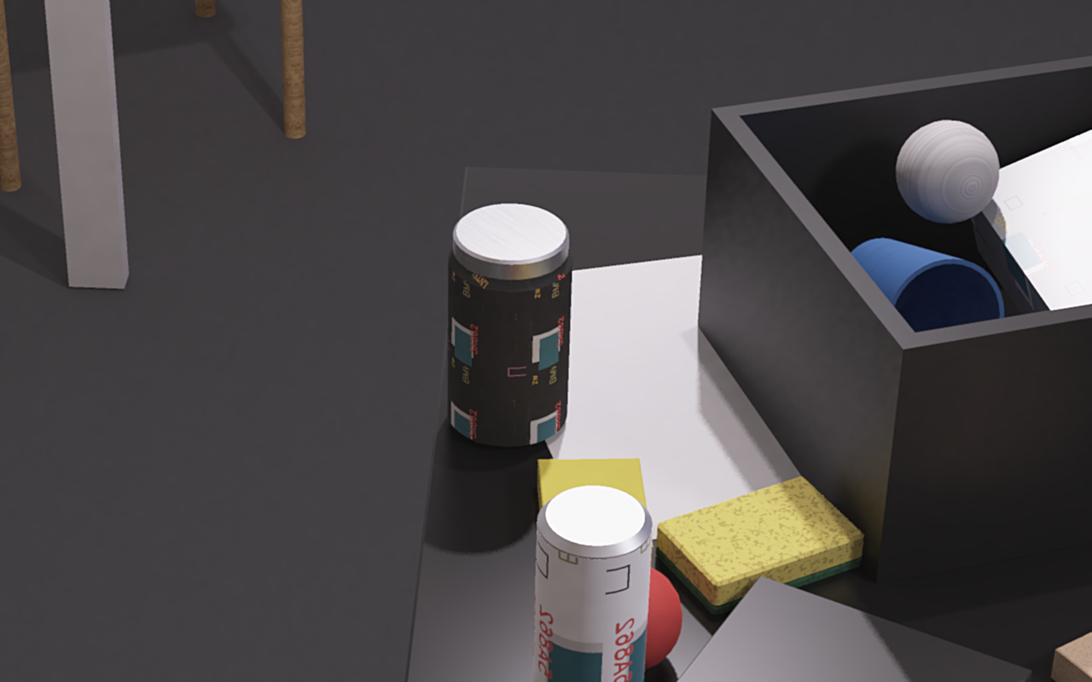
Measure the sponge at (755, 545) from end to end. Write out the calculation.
Physical size: about 11.1 cm
Edge pixels: (674, 573), (844, 516)
Size in the image = sqrt((844 - 674)^2 + (573 - 516)^2) = 179 px
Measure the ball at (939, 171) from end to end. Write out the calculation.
Physical size: about 6.5 cm
Edge pixels: (897, 171), (999, 171)
Size in the image = 999 - 897 = 102 px
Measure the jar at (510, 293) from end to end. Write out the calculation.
Physical size: about 15.7 cm
Edge pixels: (509, 448), (511, 204)
Size in the image = sqrt((511 - 509)^2 + (448 - 204)^2) = 244 px
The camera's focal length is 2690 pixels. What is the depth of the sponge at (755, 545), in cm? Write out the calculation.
Distance = focal length * physical size / size in the image = 2690 * 11.1 / 179 = 166.8 cm
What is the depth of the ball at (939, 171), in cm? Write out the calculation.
Distance = focal length * physical size / size in the image = 2690 * 6.5 / 102 = 171.4 cm
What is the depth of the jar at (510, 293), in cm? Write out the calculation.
Distance = focal length * physical size / size in the image = 2690 * 15.7 / 244 = 173.1 cm
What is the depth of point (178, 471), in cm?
289.4
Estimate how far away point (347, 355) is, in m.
3.090
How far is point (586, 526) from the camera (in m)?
1.225
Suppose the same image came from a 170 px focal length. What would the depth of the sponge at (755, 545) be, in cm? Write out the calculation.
Distance = focal length * physical size / size in the image = 170 * 11.1 / 179 = 10.5 cm
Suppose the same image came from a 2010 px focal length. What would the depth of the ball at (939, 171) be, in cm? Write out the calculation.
Distance = focal length * physical size / size in the image = 2010 * 6.5 / 102 = 128.1 cm
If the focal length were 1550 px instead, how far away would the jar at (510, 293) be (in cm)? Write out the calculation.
Distance = focal length * physical size / size in the image = 1550 * 15.7 / 244 = 99.7 cm
